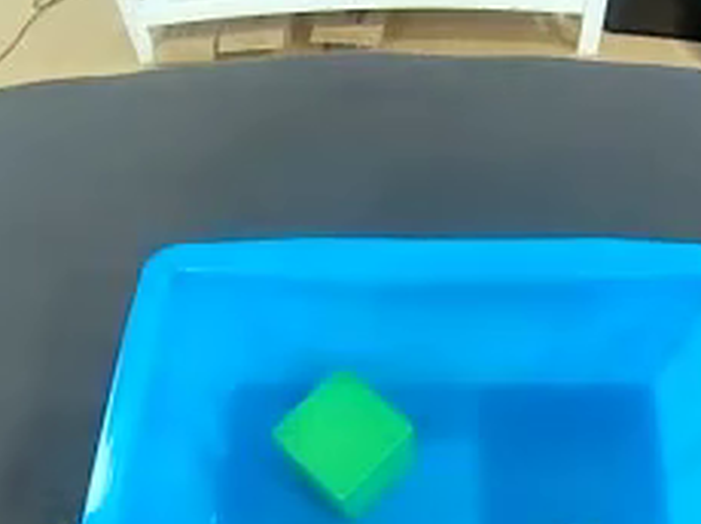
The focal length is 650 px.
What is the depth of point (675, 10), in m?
1.273
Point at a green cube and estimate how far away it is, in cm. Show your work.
Position in the image: (342, 434)
Edges: (310, 480), (387, 403)
Size in pixels = sqrt((387 - 310)^2 + (480 - 403)^2) = 109 px
Physical size ≈ 3.2 cm
Distance = focal length * physical size / size in pixels = 650 * 3.2 / 109 = 19.1 cm
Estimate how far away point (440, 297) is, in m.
0.168
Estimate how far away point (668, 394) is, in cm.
19.2
